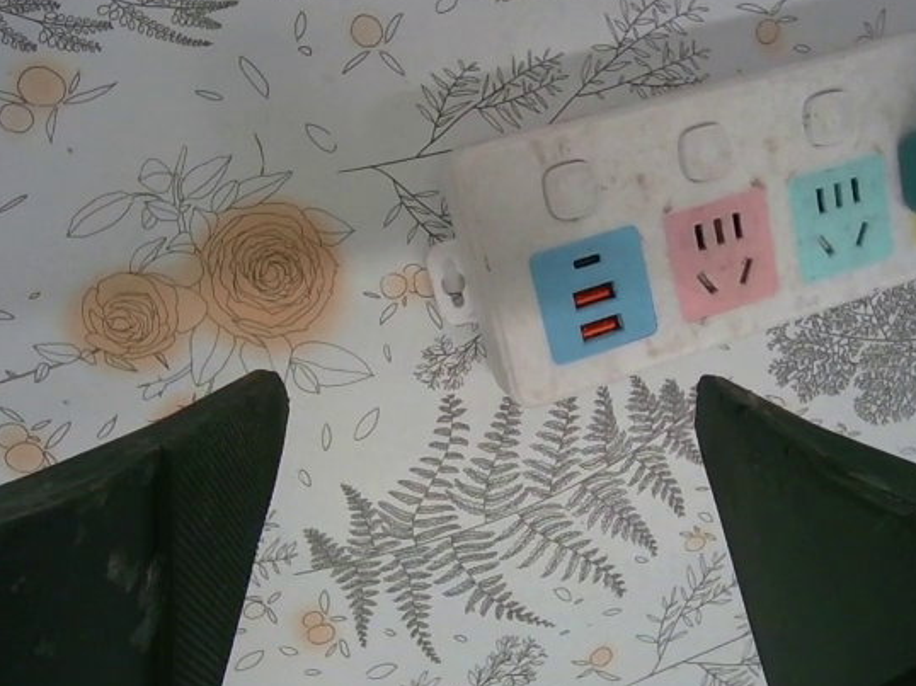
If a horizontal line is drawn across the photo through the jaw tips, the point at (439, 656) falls below it.
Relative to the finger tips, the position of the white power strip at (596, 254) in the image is higher.
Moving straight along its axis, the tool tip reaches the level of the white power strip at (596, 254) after 52 mm.
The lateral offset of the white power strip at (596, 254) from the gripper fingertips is 31 mm to the right.
